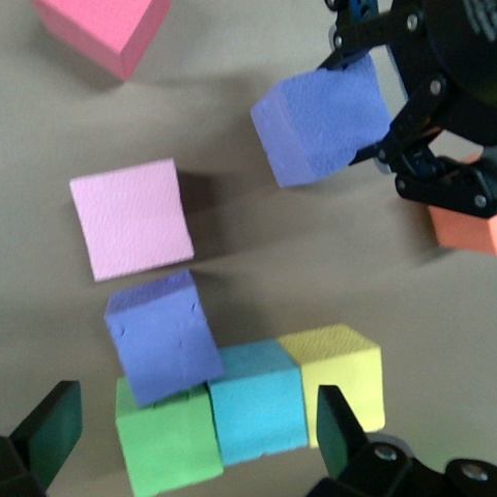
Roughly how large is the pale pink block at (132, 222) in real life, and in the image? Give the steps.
True size ≈ 5.9 cm
Edge pixels: (121, 170), (143, 269)
Size in the image = √((143 − 121)² + (269 − 170)²) = 101 px
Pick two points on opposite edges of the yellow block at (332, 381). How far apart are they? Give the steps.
True size ≈ 5.8 cm
Edge pixels: (303, 390), (381, 369)
Size in the image = √((381 − 303)² + (390 − 369)²) = 81 px
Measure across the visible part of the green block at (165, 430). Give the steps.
True size ≈ 5.9 cm
Edge pixels: (120, 439), (213, 422)
Size in the image = √((213 − 120)² + (439 − 422)²) = 95 px
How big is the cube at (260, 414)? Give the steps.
True size ≈ 7.7 cm
Edge pixels: (248, 344), (267, 453)
Size in the image = √((267 − 248)² + (453 − 344)²) = 111 px
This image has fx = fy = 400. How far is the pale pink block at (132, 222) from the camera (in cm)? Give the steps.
Depth = focal length × true size / size in the image = 400 × 5.9 / 101 = 23.4 cm
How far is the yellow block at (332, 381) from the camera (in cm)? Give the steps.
Depth = focal length × true size / size in the image = 400 × 5.8 / 81 = 28.6 cm
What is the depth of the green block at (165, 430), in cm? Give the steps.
Depth = focal length × true size / size in the image = 400 × 5.9 / 95 = 24.8 cm
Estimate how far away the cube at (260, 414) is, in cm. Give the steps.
Depth = focal length × true size / size in the image = 400 × 7.7 / 111 = 27.7 cm
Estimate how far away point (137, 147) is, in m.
0.288
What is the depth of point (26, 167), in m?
0.276
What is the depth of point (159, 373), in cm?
25.1
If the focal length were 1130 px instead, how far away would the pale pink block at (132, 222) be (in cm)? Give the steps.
Depth = focal length × true size / size in the image = 1130 × 5.9 / 101 = 66.0 cm
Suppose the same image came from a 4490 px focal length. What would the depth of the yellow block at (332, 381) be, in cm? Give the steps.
Depth = focal length × true size / size in the image = 4490 × 5.8 / 81 = 321.5 cm
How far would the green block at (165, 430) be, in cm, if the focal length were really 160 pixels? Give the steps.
Depth = focal length × true size / size in the image = 160 × 5.9 / 95 = 9.9 cm
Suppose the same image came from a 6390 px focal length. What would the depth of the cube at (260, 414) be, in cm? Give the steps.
Depth = focal length × true size / size in the image = 6390 × 7.7 / 111 = 443.3 cm
